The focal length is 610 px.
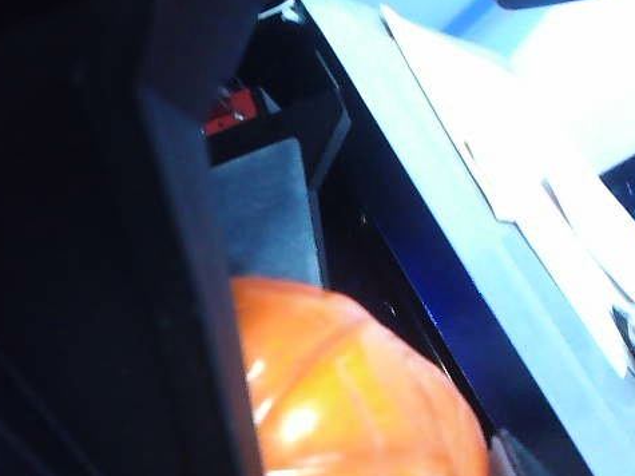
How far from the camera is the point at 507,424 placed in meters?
0.25

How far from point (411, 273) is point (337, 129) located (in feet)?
0.44

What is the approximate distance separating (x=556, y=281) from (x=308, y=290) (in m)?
0.24

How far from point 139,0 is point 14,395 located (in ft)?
0.13

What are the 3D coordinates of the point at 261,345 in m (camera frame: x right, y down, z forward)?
(-0.007, 0.014, 0.079)

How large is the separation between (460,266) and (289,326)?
175 mm

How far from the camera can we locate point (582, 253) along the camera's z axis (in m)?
0.34

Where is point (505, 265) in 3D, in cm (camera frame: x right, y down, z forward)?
(8.3, 1.2, 27.0)

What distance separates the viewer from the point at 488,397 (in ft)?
0.82

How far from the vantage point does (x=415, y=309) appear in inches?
10.45

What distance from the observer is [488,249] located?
26.7 cm

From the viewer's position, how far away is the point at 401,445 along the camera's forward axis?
80 mm

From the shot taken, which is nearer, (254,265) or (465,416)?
(465,416)

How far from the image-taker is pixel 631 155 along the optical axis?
59.4 centimetres

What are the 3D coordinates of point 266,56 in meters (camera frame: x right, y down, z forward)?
(-0.025, -0.091, 0.299)

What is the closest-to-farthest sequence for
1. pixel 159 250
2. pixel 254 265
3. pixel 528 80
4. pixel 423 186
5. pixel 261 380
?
pixel 159 250, pixel 261 380, pixel 254 265, pixel 423 186, pixel 528 80

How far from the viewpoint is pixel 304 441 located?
0.241 ft

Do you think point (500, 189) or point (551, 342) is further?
point (500, 189)

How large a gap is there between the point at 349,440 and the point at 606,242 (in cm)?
35.2

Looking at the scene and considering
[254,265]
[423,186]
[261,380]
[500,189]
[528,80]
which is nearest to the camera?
[261,380]

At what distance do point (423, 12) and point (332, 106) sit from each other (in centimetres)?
67.6

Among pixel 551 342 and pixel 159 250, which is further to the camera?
pixel 551 342

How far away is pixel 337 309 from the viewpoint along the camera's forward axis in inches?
3.48
